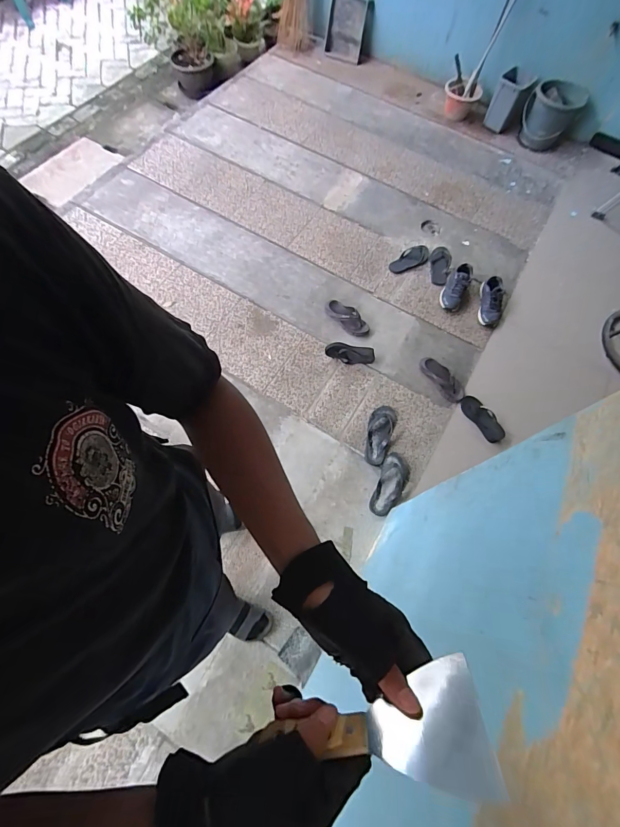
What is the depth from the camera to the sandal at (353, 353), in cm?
174.1
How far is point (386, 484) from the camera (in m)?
1.548
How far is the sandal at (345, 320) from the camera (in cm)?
184.8
